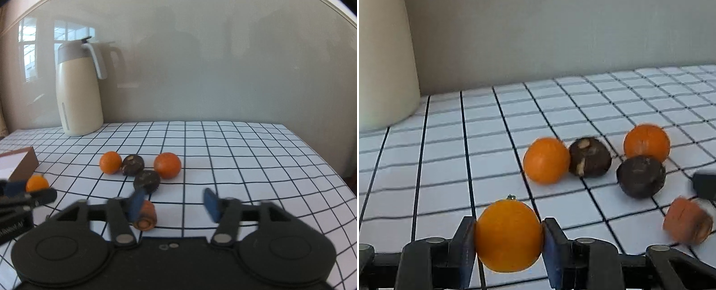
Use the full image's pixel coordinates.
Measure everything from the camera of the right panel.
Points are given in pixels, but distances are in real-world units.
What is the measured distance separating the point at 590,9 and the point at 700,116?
0.24 metres

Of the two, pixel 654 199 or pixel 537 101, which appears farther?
pixel 537 101

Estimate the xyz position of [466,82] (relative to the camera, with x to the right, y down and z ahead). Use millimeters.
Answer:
(-108, -96, 504)

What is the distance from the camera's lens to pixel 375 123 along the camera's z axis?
1.245 feet

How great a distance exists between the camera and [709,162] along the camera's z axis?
306 mm

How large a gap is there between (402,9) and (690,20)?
479 mm

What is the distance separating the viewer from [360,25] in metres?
0.33

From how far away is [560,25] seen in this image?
1.639ft

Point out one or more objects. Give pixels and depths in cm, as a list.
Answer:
- cream jug (359,30): 32.9 cm

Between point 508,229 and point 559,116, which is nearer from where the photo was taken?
point 508,229

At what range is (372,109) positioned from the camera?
370 millimetres

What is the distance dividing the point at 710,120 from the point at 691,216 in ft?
0.74

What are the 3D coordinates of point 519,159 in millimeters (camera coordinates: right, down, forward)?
(-17, 14, 324)

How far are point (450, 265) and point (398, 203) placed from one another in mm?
192

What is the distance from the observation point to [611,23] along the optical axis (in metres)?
0.52

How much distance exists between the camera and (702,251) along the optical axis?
0.21 m

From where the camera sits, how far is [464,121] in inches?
15.82

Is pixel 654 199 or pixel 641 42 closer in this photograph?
pixel 654 199
